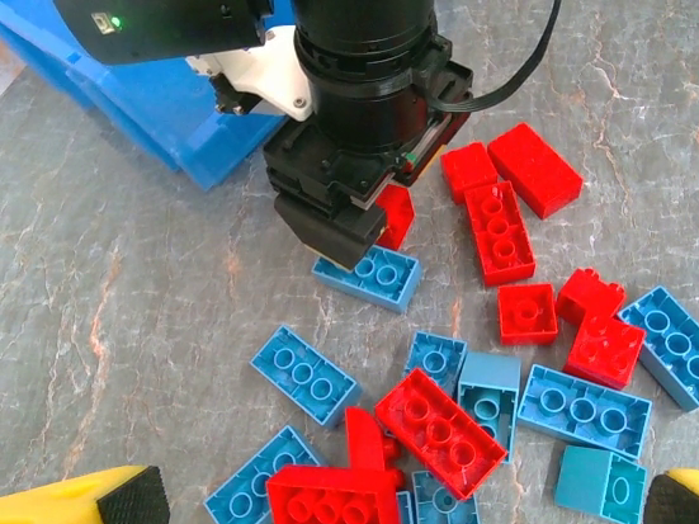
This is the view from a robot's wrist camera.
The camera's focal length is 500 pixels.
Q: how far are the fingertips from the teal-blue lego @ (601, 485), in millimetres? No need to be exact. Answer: 183
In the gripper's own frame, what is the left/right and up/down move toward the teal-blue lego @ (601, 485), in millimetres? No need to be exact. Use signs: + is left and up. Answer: -95, -111
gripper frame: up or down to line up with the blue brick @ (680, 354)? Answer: down
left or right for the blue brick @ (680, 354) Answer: right
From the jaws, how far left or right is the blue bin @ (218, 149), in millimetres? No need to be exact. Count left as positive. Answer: 135
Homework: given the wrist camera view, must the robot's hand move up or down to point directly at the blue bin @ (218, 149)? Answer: up
